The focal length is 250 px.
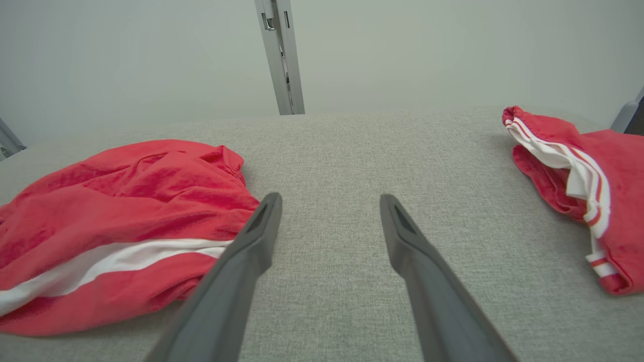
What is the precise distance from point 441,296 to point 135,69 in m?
0.894

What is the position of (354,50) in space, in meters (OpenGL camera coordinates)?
(0.083, 0.325, -0.622)

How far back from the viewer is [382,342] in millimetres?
147

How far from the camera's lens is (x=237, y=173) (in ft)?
0.791

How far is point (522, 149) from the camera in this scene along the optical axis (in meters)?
0.255

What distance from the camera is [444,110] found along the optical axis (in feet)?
1.250

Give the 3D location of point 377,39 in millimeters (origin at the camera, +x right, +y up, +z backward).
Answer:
(135, 344, -603)

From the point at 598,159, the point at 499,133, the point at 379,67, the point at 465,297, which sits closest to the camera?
the point at 465,297

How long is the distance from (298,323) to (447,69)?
2.264 feet

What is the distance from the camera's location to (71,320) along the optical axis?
14.8cm

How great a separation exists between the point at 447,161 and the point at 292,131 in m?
0.204

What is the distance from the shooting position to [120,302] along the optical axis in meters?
0.136

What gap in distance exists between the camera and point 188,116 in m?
0.750

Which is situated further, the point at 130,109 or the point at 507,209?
the point at 130,109

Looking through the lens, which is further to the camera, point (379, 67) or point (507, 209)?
point (379, 67)

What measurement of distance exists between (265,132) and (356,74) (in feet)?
1.311

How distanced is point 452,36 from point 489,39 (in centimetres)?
9.2

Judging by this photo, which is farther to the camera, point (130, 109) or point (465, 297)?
point (130, 109)

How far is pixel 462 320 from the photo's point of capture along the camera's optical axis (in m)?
0.059

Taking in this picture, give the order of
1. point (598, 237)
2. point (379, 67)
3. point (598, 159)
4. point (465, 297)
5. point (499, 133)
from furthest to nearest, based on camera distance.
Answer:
point (379, 67)
point (499, 133)
point (598, 159)
point (598, 237)
point (465, 297)

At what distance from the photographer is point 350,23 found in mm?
588

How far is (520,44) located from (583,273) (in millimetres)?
652

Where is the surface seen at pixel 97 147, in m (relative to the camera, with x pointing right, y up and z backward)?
(-0.360, 0.053, -0.389)
